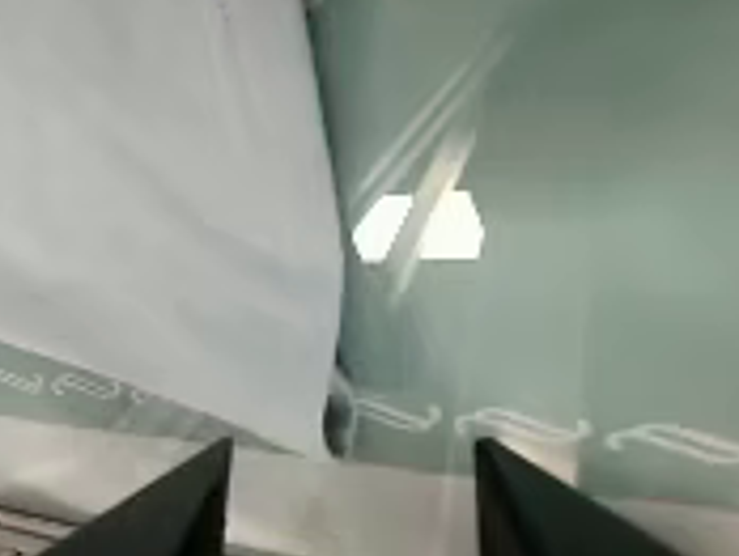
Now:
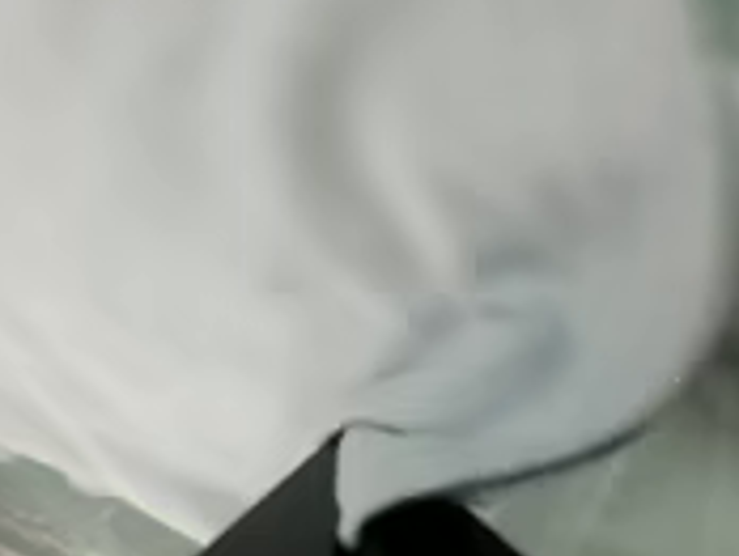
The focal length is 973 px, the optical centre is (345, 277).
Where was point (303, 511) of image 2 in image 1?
on the gripper
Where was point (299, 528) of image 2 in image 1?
on the gripper
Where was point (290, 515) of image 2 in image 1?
on the gripper
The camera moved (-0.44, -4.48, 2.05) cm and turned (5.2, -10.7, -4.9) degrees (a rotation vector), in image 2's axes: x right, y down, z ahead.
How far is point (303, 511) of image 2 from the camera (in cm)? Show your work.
In image 1: it moves with the camera, so can't triangulate
Depth ≈ 15.4 cm
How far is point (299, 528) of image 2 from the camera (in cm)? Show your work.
In image 1: it moves with the camera, so can't triangulate
Depth ≈ 14.7 cm
